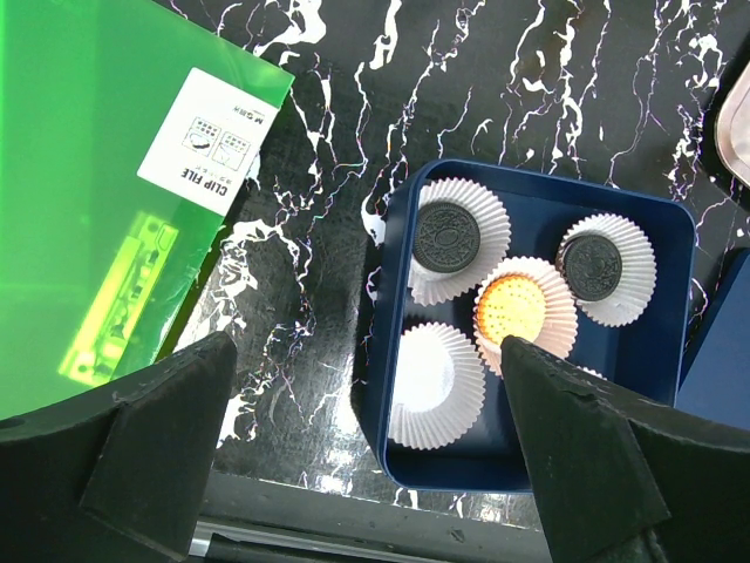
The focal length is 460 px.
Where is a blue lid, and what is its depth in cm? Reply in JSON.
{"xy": [715, 393], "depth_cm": 35.4}
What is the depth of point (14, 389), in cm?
24.2
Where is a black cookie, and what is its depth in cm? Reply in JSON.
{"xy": [447, 243], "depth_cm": 29.3}
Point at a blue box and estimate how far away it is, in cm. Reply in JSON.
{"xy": [639, 354], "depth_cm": 31.2}
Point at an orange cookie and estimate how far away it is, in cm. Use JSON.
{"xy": [511, 307], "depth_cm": 30.2}
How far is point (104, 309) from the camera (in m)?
0.25
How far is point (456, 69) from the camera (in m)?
0.31
